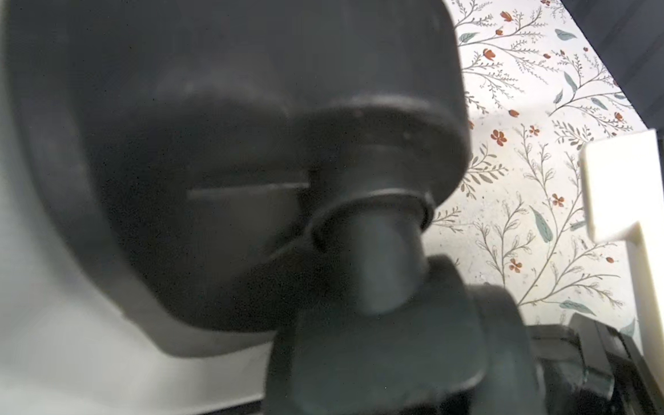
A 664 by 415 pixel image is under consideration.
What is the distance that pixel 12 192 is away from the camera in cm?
6.7

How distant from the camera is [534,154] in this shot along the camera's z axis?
350 millimetres

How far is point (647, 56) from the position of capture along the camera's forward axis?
44.1 centimetres

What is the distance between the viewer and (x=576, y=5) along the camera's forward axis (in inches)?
20.88

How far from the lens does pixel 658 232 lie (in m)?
0.097

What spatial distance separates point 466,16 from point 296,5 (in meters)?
0.437

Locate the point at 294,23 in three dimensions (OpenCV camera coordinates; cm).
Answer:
(-0.4, -2.4, 5.9)

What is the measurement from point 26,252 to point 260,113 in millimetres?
44

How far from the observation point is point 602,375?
104 mm

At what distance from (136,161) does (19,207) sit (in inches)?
0.87

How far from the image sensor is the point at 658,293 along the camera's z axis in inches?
3.80

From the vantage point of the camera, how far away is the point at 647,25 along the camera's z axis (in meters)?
0.436

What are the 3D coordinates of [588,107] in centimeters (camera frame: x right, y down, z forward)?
(28.7, -10.6, 39.3)

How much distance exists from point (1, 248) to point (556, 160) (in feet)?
1.294

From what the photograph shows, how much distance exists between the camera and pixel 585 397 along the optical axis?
10.2 cm

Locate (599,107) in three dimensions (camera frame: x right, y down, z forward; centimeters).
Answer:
(30.3, -10.8, 39.6)
